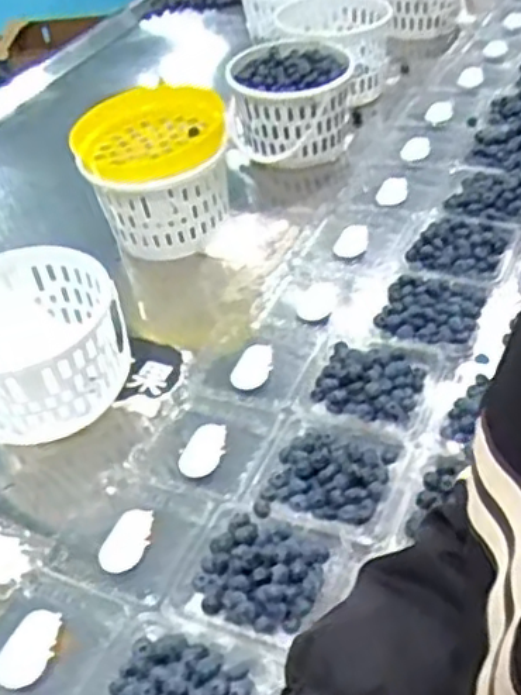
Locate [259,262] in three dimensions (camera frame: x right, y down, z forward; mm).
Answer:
(0, -104, 1004)

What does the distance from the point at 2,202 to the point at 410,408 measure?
0.694m

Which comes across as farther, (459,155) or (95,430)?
(459,155)

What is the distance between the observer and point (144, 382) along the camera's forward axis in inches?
34.25

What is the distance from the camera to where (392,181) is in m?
1.079

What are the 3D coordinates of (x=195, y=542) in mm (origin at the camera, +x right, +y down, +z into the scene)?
(-55, 164, 687)

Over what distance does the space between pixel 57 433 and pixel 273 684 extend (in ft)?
1.151

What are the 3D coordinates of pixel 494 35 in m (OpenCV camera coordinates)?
(0.432, -0.574, 1.476)

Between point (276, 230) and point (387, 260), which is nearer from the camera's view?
point (387, 260)

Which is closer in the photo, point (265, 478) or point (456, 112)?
point (265, 478)

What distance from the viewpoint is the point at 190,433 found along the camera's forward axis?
2.616ft

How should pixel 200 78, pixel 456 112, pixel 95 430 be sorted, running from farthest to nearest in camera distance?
pixel 200 78
pixel 456 112
pixel 95 430

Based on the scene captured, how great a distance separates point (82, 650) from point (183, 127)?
2.113 feet

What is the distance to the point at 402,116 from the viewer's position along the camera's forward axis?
1261mm

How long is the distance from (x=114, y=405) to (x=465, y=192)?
0.513m

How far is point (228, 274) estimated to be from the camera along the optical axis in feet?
3.239

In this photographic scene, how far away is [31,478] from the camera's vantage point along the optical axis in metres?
0.798

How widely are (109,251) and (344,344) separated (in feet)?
1.917

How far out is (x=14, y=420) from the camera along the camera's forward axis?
799mm

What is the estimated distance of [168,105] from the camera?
1.115 m

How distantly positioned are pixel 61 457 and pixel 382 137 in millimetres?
690

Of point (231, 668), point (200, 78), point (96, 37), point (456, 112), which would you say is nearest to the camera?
point (231, 668)

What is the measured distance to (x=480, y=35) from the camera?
1.476 metres
